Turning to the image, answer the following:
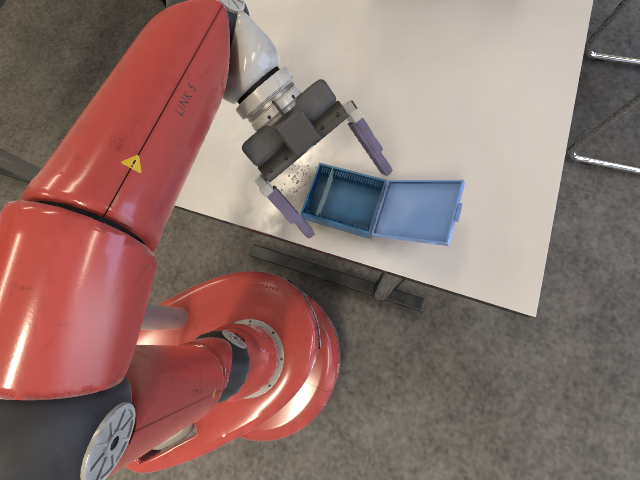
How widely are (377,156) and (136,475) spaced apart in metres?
1.348

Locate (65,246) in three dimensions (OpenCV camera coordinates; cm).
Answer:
(-13.1, 0.3, 16.6)

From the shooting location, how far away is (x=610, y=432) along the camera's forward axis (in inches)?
38.73

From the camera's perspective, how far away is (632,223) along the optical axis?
113.8 cm

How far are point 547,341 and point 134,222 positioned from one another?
1.283 metres

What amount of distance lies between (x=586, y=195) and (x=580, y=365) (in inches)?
23.80

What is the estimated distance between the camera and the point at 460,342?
1.096 m

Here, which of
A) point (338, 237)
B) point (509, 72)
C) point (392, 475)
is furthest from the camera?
point (392, 475)

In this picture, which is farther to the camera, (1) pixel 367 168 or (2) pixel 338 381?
(2) pixel 338 381

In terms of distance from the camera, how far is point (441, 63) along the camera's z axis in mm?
533

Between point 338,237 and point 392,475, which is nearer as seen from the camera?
point 338,237

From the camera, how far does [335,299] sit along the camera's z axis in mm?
1180

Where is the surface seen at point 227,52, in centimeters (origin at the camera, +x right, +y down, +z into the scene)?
(-7.9, -16.1, 27.5)

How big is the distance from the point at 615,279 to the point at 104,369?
57.37 inches

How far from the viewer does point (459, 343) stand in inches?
43.15

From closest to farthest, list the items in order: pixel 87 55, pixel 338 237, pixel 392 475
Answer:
pixel 338 237, pixel 392 475, pixel 87 55

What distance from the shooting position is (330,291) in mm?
1190

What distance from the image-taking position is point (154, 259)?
0.209 m

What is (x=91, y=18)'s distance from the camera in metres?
1.711

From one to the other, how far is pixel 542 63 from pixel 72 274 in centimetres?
66.7

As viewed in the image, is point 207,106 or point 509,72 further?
point 509,72

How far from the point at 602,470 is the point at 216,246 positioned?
4.802 feet

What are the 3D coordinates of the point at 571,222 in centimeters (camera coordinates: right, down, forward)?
(91.2, -6.3, 116.2)
